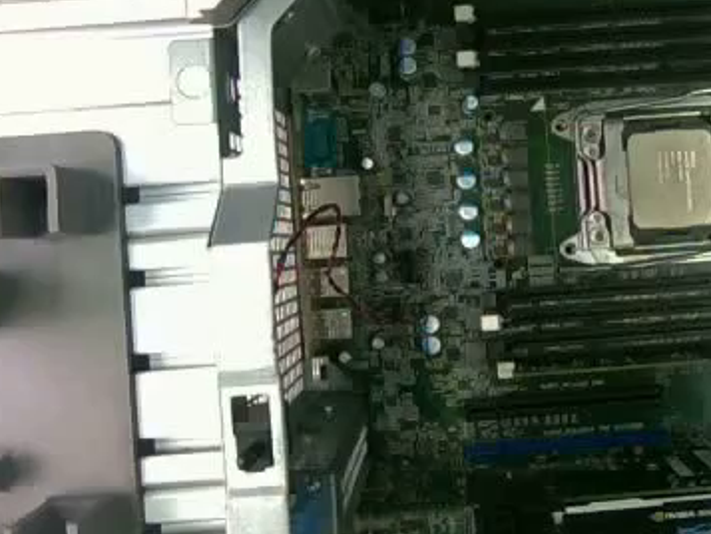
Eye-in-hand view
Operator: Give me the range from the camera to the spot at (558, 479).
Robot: 30.3 centimetres
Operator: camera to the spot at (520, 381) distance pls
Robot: 35.2 centimetres
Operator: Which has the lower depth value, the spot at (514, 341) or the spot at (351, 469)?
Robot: the spot at (351, 469)
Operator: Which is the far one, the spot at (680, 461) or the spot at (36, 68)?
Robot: the spot at (36, 68)
